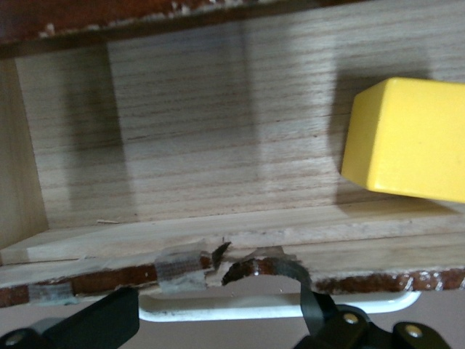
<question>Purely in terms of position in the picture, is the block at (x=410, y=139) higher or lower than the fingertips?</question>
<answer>Higher</answer>
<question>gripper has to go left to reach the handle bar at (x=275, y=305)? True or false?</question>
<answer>False</answer>
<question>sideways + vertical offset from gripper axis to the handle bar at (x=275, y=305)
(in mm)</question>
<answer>Right 40 mm and down 34 mm</answer>
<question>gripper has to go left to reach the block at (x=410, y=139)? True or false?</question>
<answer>False</answer>
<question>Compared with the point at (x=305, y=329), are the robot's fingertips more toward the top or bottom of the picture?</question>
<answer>Top</answer>
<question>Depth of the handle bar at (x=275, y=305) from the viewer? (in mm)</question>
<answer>Approximately 204 mm</answer>
